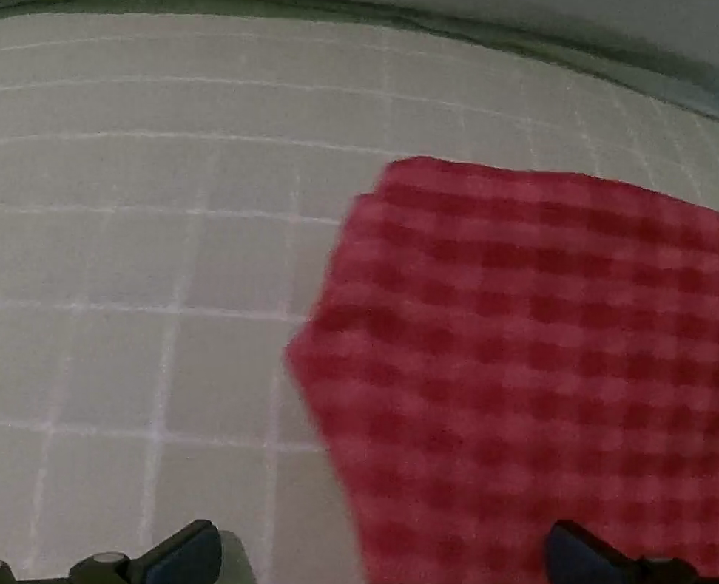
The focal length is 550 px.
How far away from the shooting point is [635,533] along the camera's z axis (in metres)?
0.149

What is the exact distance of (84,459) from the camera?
156 mm

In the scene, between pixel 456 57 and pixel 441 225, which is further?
pixel 456 57

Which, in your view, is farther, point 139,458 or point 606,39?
point 606,39

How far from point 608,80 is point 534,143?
0.394 feet

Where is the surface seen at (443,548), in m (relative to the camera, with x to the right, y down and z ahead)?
(0.023, 0.070, 0.138)

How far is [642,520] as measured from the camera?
0.497ft

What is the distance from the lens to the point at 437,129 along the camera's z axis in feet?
0.877

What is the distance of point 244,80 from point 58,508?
0.713ft

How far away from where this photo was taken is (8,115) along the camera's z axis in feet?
0.781

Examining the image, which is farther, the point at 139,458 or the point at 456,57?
the point at 456,57

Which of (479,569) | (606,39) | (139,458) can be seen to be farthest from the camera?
(606,39)

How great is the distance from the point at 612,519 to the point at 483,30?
11.61 inches

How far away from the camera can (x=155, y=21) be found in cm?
29.4

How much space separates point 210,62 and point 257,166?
89 mm

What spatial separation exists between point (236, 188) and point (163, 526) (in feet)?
0.451

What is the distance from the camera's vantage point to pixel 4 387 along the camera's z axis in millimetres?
164

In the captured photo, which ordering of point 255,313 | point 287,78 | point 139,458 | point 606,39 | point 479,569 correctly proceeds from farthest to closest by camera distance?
1. point 606,39
2. point 287,78
3. point 255,313
4. point 139,458
5. point 479,569

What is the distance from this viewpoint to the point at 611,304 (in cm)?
17.5

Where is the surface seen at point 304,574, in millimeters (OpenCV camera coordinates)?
(-17, 83, 148)

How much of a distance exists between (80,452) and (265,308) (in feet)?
0.268

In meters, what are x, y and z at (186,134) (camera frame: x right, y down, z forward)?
(-0.080, -0.075, 0.241)

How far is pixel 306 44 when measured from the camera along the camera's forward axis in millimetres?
294
